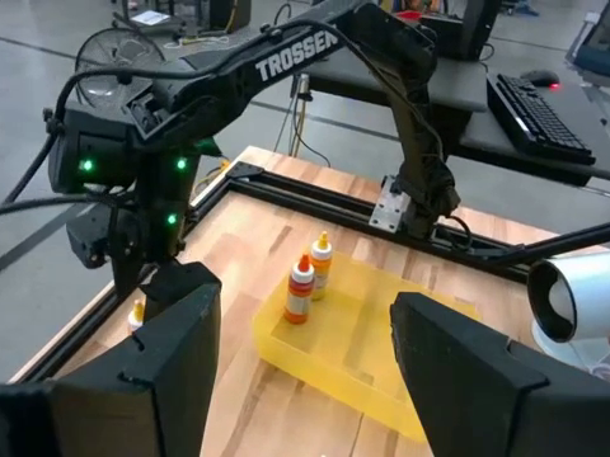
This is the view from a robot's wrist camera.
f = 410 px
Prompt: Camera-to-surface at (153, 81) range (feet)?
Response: 1.2 ft

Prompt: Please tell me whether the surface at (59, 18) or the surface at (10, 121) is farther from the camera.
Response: The surface at (59, 18)

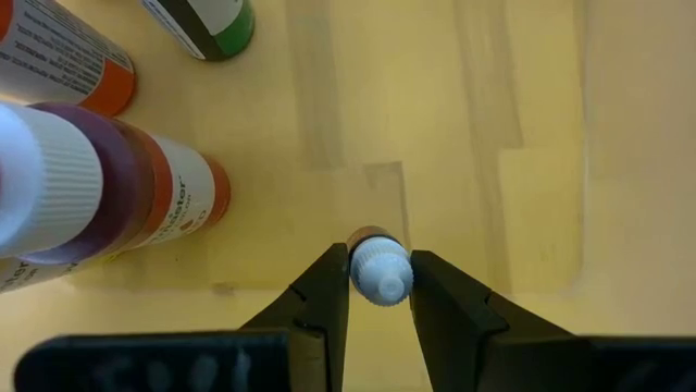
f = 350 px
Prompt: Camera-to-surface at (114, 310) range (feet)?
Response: 0.5 ft

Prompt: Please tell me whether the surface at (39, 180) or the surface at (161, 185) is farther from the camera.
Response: The surface at (161, 185)

